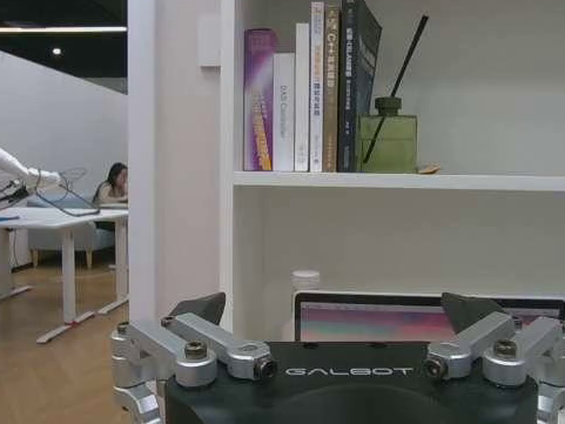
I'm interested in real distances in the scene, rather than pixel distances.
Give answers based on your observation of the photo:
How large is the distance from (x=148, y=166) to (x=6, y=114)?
161.82 inches

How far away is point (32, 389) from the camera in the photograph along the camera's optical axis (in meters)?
2.322

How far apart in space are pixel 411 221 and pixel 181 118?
1.532ft

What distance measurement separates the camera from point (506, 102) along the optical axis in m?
0.783

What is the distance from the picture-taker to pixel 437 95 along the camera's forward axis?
798mm

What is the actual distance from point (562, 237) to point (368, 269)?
0.349 meters

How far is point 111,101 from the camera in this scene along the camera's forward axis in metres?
5.787

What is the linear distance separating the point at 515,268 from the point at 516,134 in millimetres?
239

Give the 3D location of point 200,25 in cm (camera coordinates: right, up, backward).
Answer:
(-15.1, 34.4, -84.7)

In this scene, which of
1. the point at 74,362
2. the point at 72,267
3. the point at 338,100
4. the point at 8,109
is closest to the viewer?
the point at 338,100

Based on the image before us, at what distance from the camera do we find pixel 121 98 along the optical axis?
227.49 inches

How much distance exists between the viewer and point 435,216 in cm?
81.9

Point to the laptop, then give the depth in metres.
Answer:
(403, 321), 0.510 metres

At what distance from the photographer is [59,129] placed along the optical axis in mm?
4899

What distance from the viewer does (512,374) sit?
5.10 inches

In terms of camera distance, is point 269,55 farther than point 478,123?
No

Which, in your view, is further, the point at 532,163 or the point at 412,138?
the point at 532,163

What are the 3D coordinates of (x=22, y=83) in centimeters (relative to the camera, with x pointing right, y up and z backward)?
(-243.6, 120.7, -443.0)
